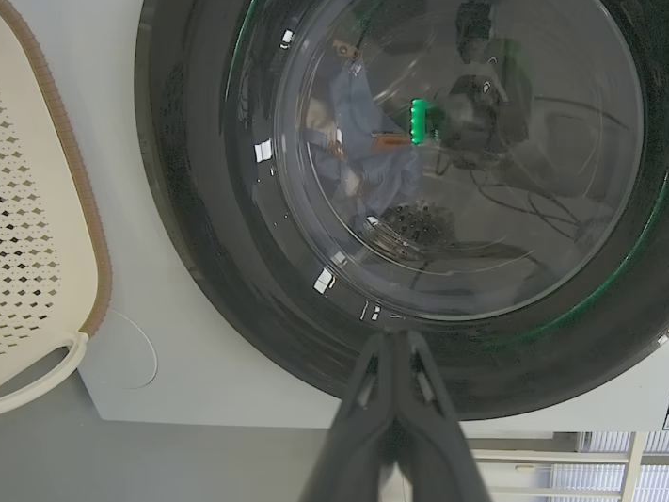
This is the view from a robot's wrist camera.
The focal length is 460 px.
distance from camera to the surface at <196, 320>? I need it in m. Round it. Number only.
0.48
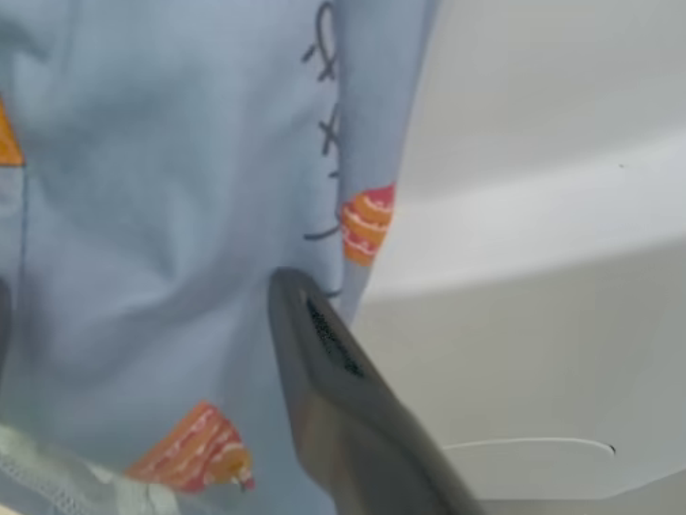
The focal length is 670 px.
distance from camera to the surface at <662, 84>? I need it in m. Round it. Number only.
0.14
